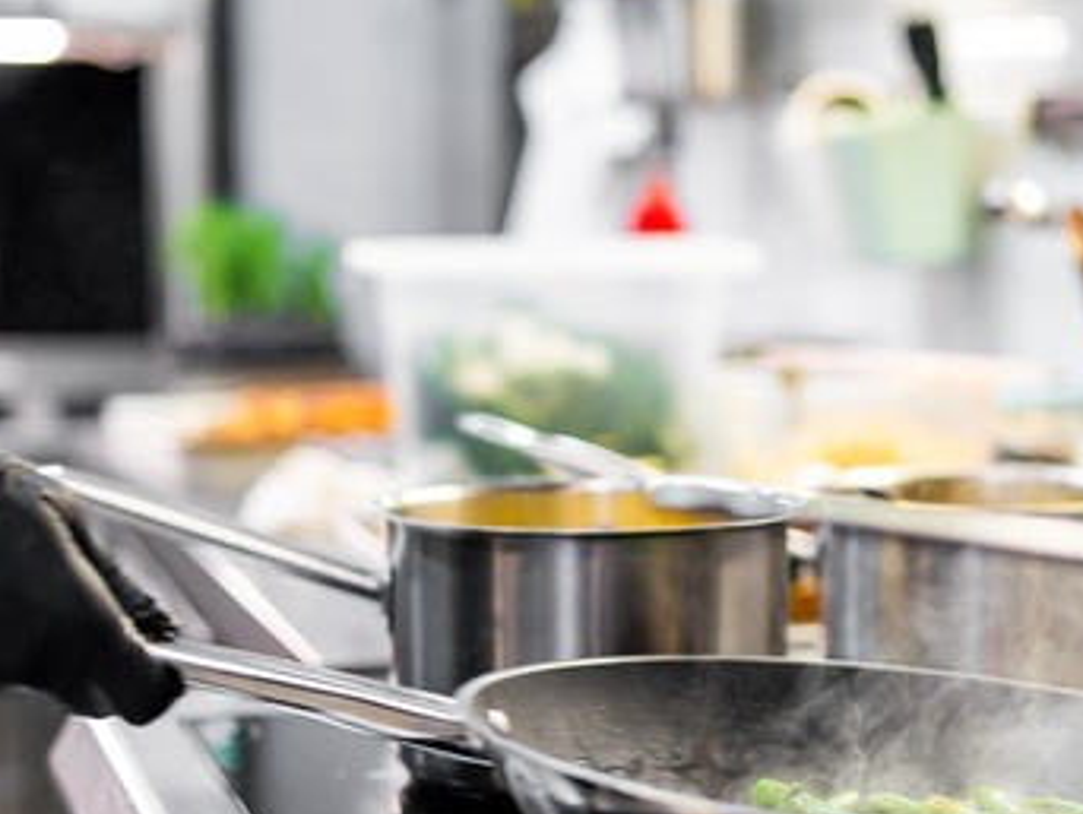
Between the plastic food container located at (546, 340) and the stainless steel saucepan located at (527, 571), the one closer to the camera is the stainless steel saucepan.
